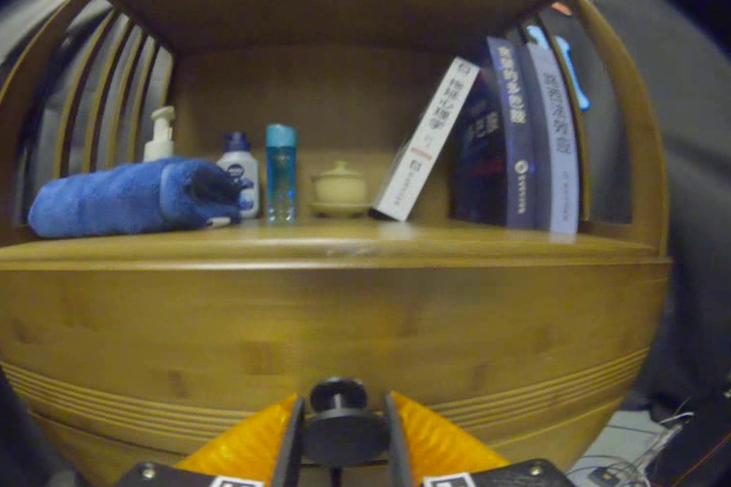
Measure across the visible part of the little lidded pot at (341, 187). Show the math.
True size ≈ 7.0 cm
Opposite edges: (313, 190), (367, 188)
Size in the image = sqrt((367 - 313)^2 + (190 - 188)^2) = 54 px
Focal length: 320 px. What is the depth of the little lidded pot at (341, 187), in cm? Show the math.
Distance from the camera = focal length * true size / size in the image = 320 * 7.0 / 54 = 41.5 cm
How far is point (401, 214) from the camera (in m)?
0.336
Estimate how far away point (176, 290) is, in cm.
13.5
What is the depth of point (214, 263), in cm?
13.5
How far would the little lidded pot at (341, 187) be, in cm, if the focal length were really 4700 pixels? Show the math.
Distance from the camera = focal length * true size / size in the image = 4700 * 7.0 / 54 = 609.3 cm
